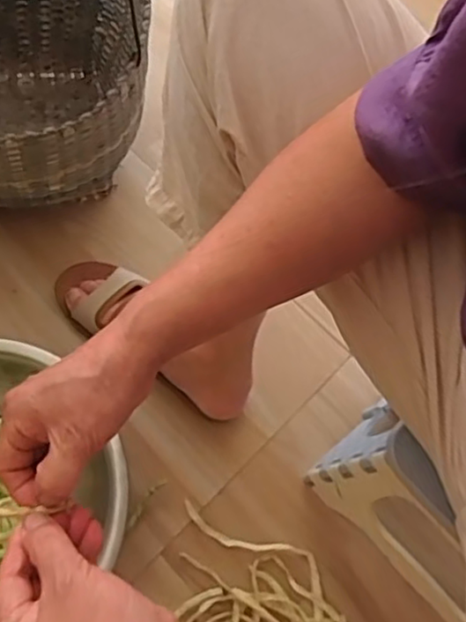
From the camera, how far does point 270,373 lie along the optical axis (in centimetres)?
73.8

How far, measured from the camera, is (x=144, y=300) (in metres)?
0.381

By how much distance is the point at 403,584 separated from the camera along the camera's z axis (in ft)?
2.261

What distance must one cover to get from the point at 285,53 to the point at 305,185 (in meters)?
0.097

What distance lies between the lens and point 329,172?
368 mm

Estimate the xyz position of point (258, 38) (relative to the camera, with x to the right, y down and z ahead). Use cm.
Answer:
(1.6, -17.6, 39.4)

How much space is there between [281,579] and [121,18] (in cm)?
64.6

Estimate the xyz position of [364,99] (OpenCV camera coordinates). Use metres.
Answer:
(0.074, -0.122, 0.366)

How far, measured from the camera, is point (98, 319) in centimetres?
67.0

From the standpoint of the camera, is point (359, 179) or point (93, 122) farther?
point (93, 122)

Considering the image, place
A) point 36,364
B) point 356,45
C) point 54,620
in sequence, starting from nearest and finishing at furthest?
1. point 54,620
2. point 356,45
3. point 36,364

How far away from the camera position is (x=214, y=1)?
0.401 meters

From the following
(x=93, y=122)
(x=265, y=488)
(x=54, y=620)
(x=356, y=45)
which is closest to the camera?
(x=54, y=620)

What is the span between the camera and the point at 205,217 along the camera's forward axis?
0.497 metres

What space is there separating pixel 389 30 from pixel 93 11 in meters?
0.492

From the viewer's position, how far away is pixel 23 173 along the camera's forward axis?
583 mm

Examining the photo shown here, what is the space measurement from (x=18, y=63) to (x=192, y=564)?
0.657 m

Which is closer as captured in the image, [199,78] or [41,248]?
[199,78]

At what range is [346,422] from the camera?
29.04 inches

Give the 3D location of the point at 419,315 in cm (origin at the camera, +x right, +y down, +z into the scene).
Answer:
(11.8, 0.0, 44.0)

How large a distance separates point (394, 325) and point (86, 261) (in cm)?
41.3

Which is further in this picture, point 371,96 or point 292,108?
point 292,108

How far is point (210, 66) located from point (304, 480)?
45.6cm
